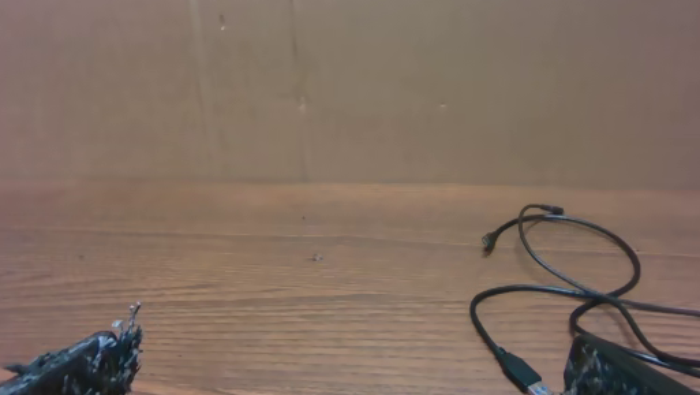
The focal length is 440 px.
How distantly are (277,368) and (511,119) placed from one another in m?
0.427

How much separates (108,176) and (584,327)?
69.4 centimetres

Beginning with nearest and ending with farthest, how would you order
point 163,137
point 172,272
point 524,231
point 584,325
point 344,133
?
point 584,325, point 172,272, point 524,231, point 344,133, point 163,137

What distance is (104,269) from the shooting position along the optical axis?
471mm

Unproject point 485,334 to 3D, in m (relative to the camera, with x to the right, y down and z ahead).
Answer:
(0.108, 0.109, 0.353)

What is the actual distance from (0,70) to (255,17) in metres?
0.417

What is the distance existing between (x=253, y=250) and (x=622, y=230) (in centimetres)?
41.0

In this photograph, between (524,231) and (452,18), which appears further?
(452,18)

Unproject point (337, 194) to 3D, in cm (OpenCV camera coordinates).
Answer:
(-1.7, -0.4, 61.3)

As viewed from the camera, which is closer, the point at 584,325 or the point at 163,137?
the point at 584,325

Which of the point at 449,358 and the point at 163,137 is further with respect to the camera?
the point at 163,137

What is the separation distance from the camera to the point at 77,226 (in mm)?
569

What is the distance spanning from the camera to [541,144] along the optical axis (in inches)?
22.95

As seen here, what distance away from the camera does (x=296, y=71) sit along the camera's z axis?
595 mm

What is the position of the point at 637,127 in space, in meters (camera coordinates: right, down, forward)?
(0.366, -0.088, 0.555)

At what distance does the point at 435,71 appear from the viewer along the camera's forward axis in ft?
1.863

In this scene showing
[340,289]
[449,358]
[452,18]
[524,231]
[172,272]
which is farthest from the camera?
[452,18]

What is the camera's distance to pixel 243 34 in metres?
0.585

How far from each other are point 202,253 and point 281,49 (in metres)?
0.284

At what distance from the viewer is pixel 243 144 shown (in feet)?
2.132

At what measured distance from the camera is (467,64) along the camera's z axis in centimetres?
55.8

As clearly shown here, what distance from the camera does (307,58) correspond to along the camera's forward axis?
585mm

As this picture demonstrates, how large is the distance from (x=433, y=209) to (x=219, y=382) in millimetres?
327
